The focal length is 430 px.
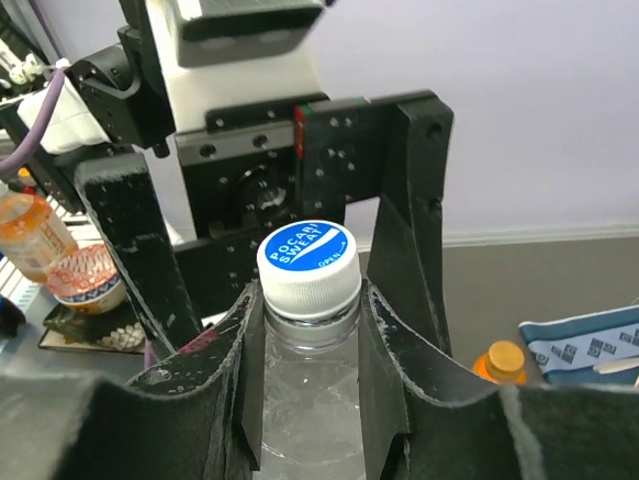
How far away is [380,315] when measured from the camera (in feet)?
0.379

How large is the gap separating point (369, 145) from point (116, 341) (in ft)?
2.060

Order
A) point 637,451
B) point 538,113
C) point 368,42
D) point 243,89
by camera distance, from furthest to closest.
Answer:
point 538,113 > point 368,42 > point 243,89 > point 637,451

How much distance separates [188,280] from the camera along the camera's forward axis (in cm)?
17.0

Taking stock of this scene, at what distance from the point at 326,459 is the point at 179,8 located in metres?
0.147

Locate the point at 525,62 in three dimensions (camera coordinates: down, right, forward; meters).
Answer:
(-0.253, 0.292, 0.597)

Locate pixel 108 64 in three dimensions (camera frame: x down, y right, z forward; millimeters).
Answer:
(-106, -128, 259)

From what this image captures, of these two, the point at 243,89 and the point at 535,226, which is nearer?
the point at 243,89

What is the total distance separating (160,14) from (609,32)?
0.648m

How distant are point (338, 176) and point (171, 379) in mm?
116

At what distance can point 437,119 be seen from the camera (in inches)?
6.30

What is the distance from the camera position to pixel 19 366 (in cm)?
68.0

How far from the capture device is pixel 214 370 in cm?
8.1

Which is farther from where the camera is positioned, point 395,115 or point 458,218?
point 458,218

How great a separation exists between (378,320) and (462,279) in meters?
0.636

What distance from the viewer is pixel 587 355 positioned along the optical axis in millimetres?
586

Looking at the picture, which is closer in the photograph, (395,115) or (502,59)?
(395,115)

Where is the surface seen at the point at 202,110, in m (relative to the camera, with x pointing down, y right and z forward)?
(-0.046, -0.041, 0.152)

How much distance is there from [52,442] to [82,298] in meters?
0.703

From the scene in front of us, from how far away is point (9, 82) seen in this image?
1.117 meters

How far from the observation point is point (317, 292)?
4.58 inches

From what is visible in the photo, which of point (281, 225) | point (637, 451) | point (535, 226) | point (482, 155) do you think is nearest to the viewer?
point (637, 451)

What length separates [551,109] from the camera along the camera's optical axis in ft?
2.116
